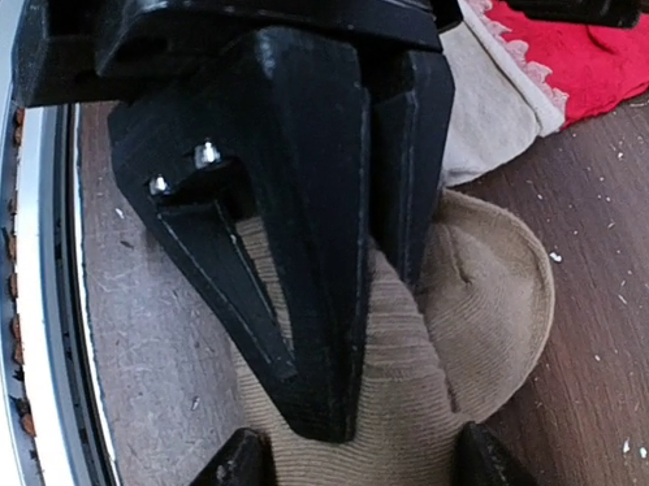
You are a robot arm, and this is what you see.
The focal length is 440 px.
- range to the surface at (12, 312): 12.1 cm
- sensor-to-surface at (113, 221) distance: 13.1 cm
- range to the surface at (48, 255): 12.4 cm
